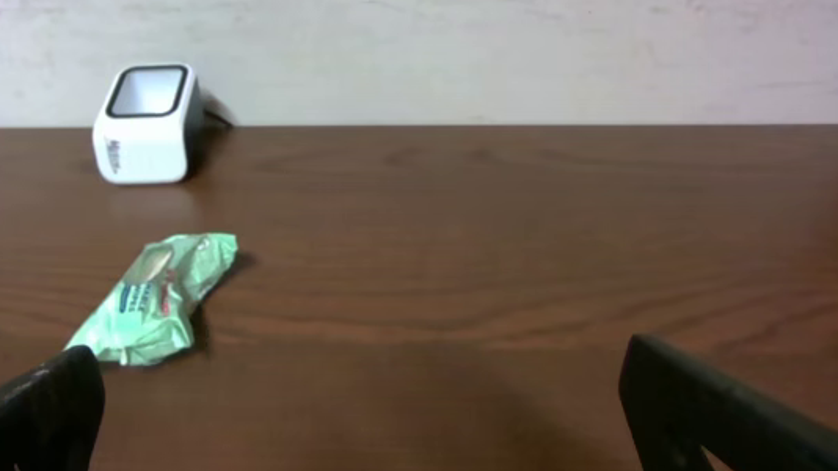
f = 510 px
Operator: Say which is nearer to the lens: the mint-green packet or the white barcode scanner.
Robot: The mint-green packet
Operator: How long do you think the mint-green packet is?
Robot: Roughly 10.4 cm
